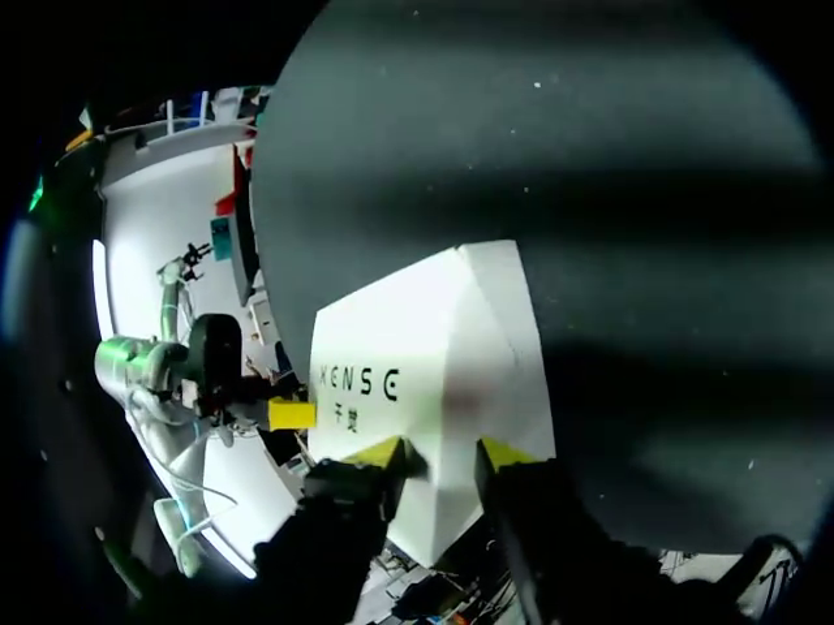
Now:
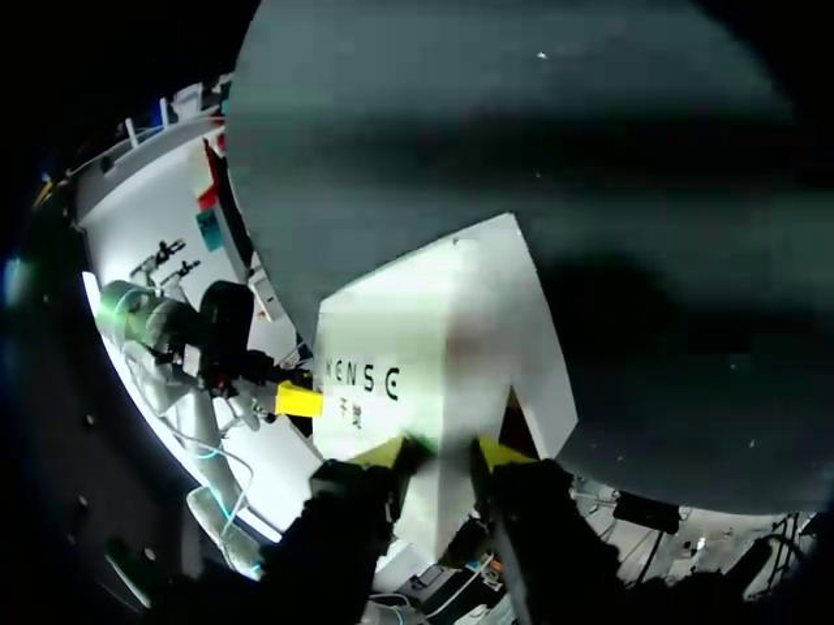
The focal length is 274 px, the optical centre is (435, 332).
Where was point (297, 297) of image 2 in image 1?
[293, 318]
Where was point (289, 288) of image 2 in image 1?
[288, 302]
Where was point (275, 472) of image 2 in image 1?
[242, 493]
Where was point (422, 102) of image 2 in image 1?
[440, 131]
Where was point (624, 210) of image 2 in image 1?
[615, 232]
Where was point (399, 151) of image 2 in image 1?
[412, 176]
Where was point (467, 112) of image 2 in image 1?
[477, 142]
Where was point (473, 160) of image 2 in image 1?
[478, 187]
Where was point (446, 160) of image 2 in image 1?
[453, 186]
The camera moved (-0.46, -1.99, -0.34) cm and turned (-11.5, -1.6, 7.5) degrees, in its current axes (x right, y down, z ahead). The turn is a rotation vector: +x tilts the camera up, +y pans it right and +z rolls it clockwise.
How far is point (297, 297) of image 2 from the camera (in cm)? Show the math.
Match in image 1: (293, 318)
Lens distortion: too large to triangulate
Estimated depth: about 49.5 cm
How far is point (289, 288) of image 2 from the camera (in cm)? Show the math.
Match in image 1: (288, 302)
Lens distortion: too large to triangulate
Estimated depth: about 51.1 cm
